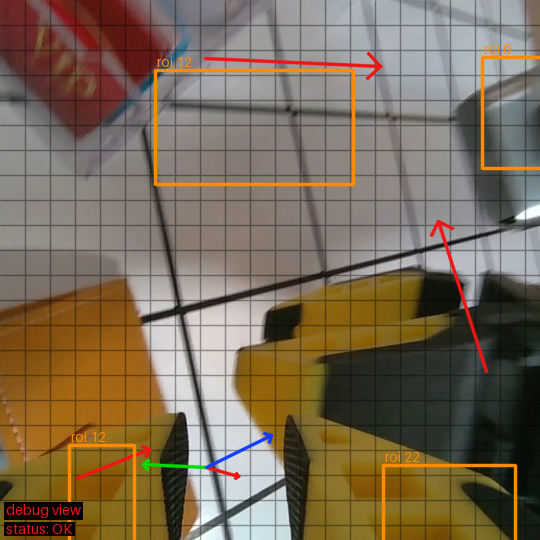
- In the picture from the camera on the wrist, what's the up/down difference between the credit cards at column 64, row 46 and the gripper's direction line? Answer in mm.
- Nudge it 75 mm up.
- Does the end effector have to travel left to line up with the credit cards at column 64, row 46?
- yep
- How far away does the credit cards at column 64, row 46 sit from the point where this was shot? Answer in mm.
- Its depth is about 158 mm.
